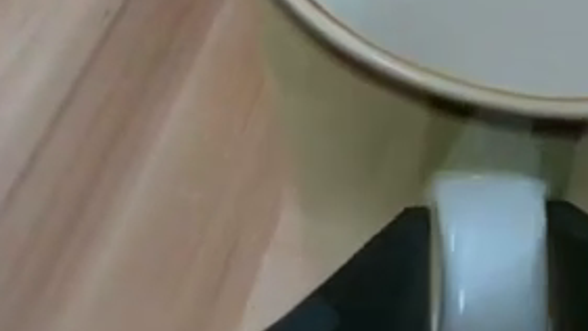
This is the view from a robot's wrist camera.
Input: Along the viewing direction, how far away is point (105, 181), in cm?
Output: 21.6 cm
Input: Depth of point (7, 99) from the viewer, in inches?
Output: 9.1 in
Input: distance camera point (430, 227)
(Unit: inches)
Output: 3.8 in
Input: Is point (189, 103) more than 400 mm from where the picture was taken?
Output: no
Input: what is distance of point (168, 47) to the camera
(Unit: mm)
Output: 242 mm
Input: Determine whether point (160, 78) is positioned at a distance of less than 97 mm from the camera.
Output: no
